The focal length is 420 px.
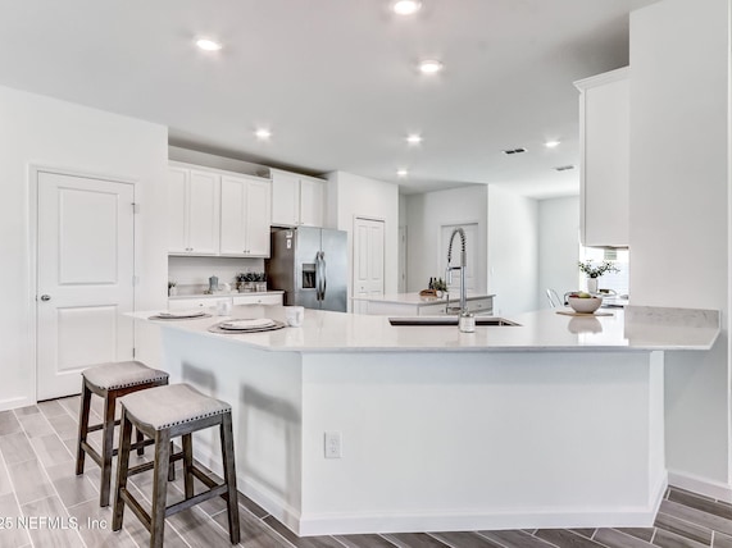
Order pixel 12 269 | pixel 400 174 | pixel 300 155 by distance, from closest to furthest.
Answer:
pixel 12 269 → pixel 300 155 → pixel 400 174

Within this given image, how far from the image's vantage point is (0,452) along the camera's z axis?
2610 millimetres

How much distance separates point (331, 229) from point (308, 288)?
949mm

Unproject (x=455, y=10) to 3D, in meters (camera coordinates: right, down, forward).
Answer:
(0.50, -1.45, 2.29)

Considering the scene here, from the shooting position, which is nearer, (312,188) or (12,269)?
(12,269)

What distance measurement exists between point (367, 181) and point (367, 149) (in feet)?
5.27

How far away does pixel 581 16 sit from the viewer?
2322 mm

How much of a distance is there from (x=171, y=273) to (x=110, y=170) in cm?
138

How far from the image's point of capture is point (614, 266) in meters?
6.99

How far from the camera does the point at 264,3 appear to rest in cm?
226

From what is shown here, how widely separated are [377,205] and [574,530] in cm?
559

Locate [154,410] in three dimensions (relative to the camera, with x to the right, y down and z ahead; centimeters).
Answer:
(-85, 55, 170)

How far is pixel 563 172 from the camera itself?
20.0 feet

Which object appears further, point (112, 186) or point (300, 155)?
point (300, 155)

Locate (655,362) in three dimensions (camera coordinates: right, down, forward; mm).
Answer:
(1368, 420, 1943)

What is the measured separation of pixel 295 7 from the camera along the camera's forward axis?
7.49 feet

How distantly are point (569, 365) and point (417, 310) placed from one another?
7.86 ft

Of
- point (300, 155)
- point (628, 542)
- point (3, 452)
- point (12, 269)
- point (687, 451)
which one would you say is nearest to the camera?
point (628, 542)

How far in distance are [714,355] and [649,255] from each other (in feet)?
1.87

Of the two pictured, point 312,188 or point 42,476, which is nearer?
point 42,476

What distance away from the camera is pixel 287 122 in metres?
4.13

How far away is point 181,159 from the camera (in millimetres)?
5018

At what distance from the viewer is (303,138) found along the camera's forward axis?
15.3 feet
